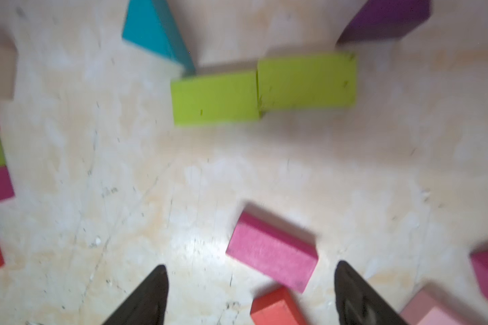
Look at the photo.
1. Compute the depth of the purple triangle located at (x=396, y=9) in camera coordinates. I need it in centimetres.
The camera is separated from the purple triangle located at (x=396, y=9) by 11.8 centimetres.
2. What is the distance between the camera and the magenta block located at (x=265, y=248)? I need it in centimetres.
The estimated depth of the magenta block located at (x=265, y=248) from the camera is 16.0 centimetres.
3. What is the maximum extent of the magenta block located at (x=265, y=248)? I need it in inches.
The longest measurement of the magenta block located at (x=265, y=248) is around 2.4 inches.
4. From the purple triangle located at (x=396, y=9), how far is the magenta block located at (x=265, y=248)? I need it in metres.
A string stretched from the purple triangle located at (x=396, y=9) to the magenta block located at (x=265, y=248) would measure 0.153 metres.
